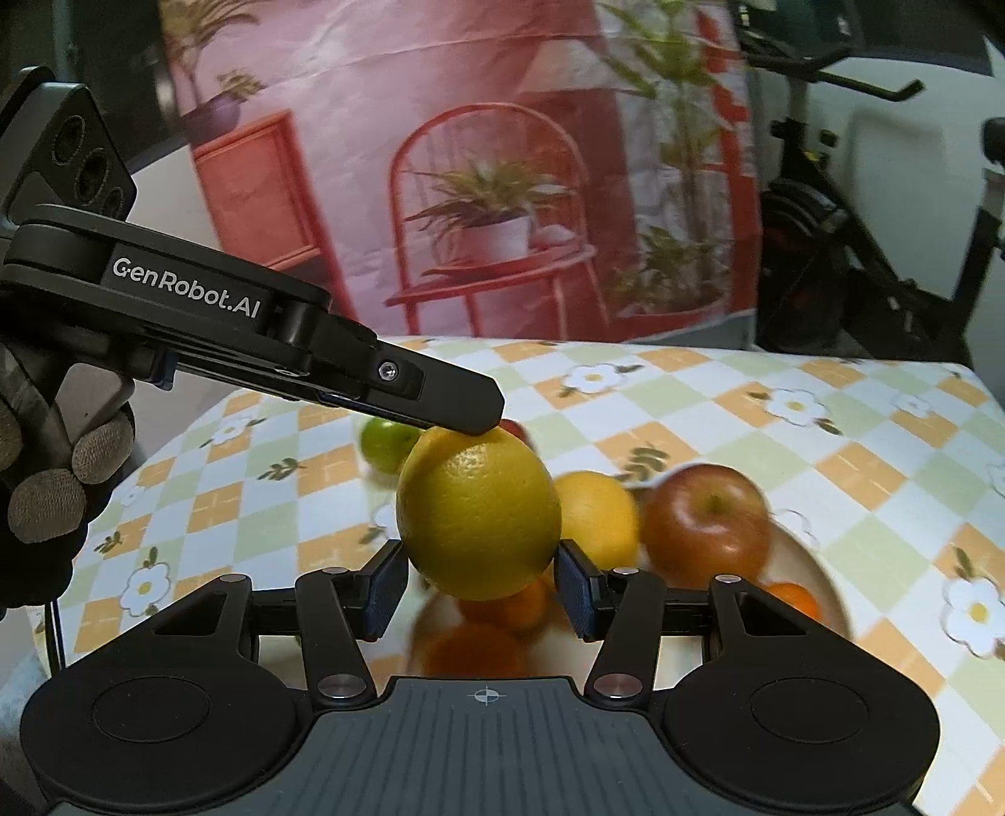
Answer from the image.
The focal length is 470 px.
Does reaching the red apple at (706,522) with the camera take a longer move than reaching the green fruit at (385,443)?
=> no
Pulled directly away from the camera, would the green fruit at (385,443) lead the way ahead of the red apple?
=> yes
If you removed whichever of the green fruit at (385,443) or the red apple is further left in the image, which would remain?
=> the red apple
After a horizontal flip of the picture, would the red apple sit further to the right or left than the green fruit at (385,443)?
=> left
